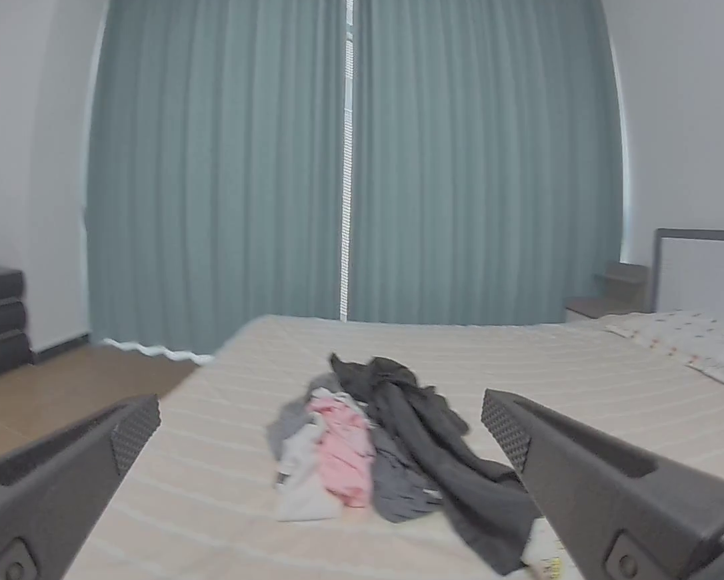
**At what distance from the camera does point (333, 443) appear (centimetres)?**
56.9 centimetres

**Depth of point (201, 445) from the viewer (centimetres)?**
61.7 centimetres

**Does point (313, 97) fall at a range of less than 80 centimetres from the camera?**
nope

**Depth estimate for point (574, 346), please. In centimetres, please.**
125.6 centimetres

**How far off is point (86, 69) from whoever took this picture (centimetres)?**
145.2 centimetres

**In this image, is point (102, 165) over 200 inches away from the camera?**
nope

